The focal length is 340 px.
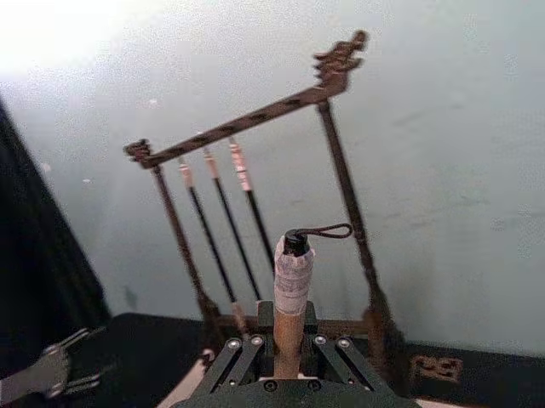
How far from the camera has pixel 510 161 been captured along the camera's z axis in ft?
1.06

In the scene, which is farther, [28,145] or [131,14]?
[28,145]

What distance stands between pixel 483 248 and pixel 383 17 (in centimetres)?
26.9

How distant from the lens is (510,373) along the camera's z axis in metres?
0.35

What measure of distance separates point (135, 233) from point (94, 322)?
1.288 feet

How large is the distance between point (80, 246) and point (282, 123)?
0.81 meters

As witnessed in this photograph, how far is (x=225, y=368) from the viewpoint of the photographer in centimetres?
11.9

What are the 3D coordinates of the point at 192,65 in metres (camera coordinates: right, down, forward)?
(-0.119, -0.212, 0.507)

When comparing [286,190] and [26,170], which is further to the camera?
[26,170]

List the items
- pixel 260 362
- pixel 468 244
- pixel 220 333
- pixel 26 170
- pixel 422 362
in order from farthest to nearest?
pixel 26 170, pixel 220 333, pixel 422 362, pixel 468 244, pixel 260 362

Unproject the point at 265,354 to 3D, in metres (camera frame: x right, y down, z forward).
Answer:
(-0.002, 0.060, 0.135)

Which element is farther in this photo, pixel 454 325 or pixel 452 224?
pixel 454 325

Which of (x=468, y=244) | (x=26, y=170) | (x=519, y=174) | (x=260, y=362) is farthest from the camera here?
(x=26, y=170)

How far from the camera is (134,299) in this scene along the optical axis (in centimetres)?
89.5

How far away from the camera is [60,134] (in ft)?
2.67

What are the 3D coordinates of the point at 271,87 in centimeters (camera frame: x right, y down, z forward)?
(0.1, -15.6, 44.4)

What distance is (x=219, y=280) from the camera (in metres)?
0.65

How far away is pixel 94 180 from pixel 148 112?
30.1cm

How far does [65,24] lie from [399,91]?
660mm

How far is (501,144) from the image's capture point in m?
0.32

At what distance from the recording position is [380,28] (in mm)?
348

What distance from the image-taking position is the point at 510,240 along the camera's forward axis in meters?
0.35

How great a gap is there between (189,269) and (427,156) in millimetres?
331
